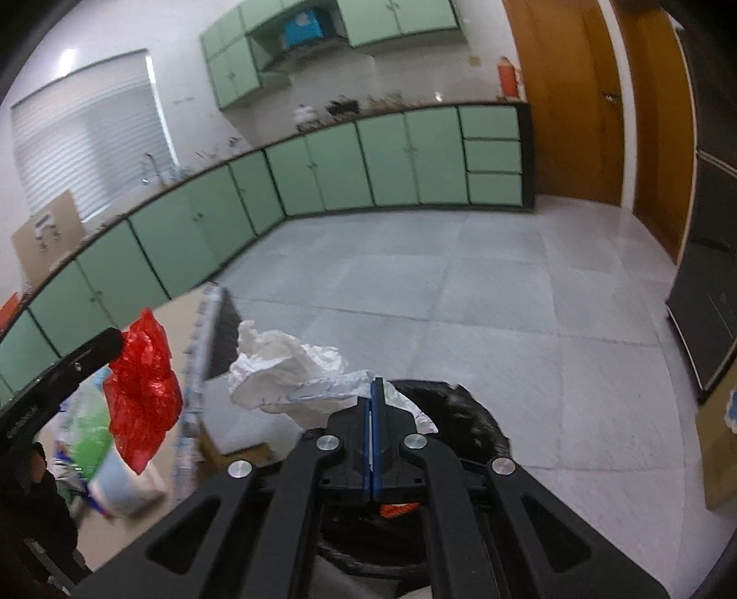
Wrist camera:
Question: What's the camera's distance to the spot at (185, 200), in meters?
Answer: Approximately 1.554 m.

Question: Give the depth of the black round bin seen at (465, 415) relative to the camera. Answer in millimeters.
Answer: Close to 416 mm.

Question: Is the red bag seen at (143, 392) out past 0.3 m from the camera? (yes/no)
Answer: No

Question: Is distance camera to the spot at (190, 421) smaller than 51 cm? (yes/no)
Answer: Yes

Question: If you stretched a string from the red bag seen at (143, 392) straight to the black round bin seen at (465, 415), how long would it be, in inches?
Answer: Looks like 16.8 in.

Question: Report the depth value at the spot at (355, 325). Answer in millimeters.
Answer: I'd estimate 1146 mm.

